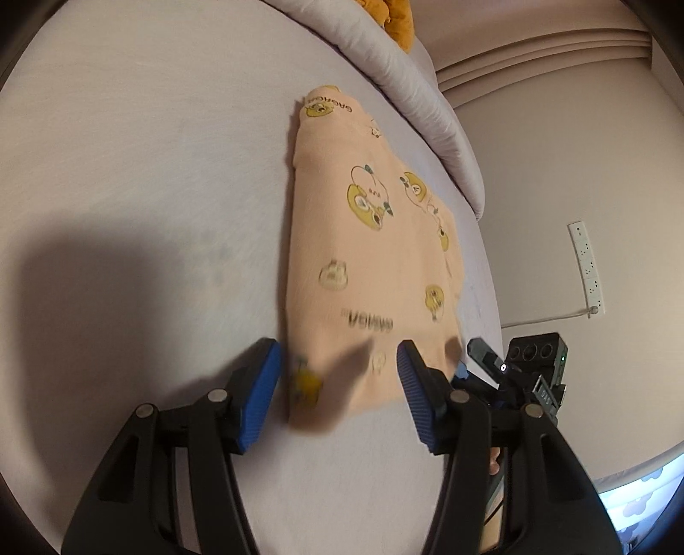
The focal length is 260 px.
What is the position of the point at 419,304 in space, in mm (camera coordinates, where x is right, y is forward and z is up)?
(50, 161, -18)

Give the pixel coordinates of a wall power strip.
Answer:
(586,269)

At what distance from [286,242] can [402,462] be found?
0.181 meters

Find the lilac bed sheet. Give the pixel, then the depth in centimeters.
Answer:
(142, 179), 7.6 centimeters

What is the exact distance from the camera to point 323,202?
0.404 ft

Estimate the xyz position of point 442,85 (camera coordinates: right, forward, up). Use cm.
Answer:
(48.2, 91.8, 91.5)

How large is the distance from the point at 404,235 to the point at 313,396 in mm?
116

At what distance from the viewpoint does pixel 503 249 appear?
913mm

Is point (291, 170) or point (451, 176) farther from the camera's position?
point (451, 176)

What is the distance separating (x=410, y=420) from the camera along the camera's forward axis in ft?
0.596

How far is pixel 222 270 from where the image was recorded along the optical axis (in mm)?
100

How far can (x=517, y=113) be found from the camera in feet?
2.701

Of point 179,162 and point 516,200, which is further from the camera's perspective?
point 516,200

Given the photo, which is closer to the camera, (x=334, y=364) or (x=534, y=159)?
(x=334, y=364)

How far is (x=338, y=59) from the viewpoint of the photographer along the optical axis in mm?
258

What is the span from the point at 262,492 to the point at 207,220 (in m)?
0.123

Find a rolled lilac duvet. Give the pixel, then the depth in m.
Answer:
(411,81), 0.320 m

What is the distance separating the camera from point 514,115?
0.831m

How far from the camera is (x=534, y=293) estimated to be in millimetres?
817

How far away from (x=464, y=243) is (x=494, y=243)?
612 millimetres
